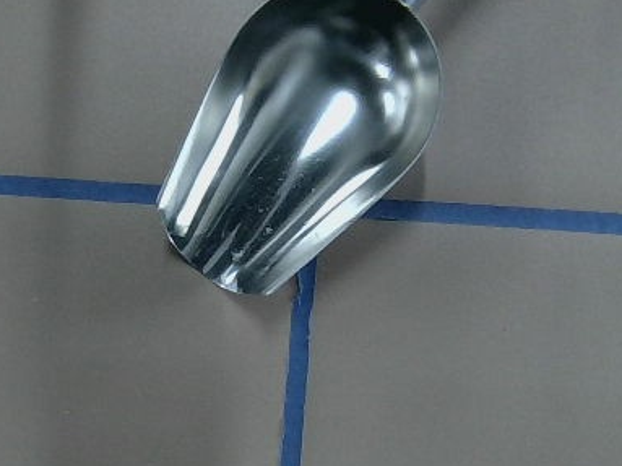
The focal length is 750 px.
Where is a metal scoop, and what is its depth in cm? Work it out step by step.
Pixel: (315, 114)
Opposite edges: (235, 42), (426, 138)
Span in the image = sqrt((426 - 235)**2 + (138 - 42)**2) = 214 px
Actual span ~ 9.4 cm
Distance from the camera = focal length * actual span / span in the image = 750 * 9.4 / 214 = 32.9 cm
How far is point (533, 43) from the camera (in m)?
0.355
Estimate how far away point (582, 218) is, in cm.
35.1
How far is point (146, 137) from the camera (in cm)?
37.2
